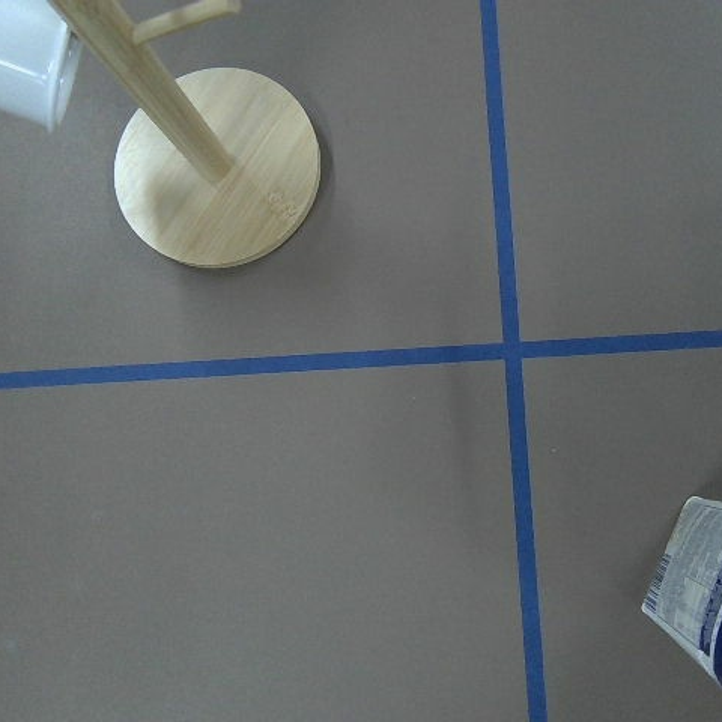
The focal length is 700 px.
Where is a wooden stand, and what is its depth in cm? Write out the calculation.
Location: (218, 157)
Endpoints: (120, 141), (280, 87)
Size in pixels = sqrt((280 - 120)^2 + (141 - 87)^2) = 169 px
Physical size: about 10.3 cm
Distance from the camera = focal length * physical size / size in pixels = 700 * 10.3 / 169 = 42.7 cm
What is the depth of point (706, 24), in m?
0.435
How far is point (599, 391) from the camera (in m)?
0.406
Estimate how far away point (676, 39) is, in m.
0.434
